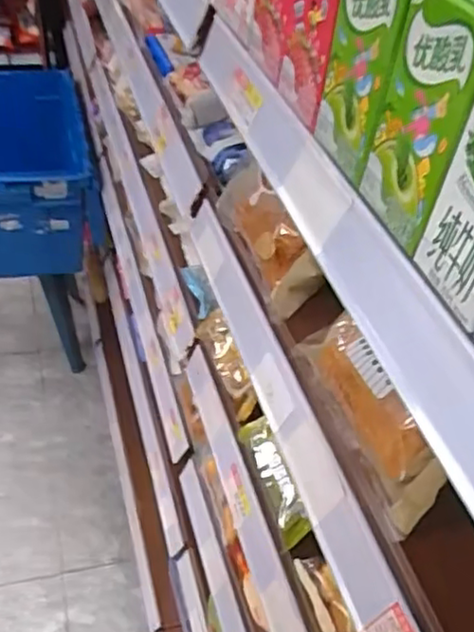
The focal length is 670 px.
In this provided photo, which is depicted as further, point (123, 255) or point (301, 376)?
point (123, 255)

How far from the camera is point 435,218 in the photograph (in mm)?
303

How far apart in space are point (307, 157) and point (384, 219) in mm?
77

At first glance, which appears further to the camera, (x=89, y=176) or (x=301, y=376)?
(x=89, y=176)

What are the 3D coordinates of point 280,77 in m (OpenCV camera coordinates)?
(0.028, -0.156, 0.459)

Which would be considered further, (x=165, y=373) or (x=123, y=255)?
(x=123, y=255)

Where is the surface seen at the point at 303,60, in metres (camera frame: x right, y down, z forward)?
(0.040, -0.153, 0.420)

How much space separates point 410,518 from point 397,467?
0.105 ft

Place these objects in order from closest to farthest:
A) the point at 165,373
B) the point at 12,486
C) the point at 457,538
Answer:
the point at 457,538 → the point at 165,373 → the point at 12,486

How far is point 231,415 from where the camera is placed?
741 millimetres

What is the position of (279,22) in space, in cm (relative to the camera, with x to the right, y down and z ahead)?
(2.8, -19.2, 46.4)

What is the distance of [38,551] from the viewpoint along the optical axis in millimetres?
1664

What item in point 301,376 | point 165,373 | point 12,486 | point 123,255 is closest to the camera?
point 301,376

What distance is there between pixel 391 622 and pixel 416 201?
0.233m

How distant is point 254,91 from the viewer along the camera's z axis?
1.593ft

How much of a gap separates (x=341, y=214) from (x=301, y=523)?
341 mm

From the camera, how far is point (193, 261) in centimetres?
90.4

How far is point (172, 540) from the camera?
3.996 feet

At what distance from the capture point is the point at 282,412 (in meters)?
0.501

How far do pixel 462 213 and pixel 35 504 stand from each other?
5.545ft

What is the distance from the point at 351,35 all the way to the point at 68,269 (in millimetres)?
1438

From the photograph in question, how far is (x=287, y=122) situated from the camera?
0.431m

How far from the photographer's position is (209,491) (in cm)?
90.3
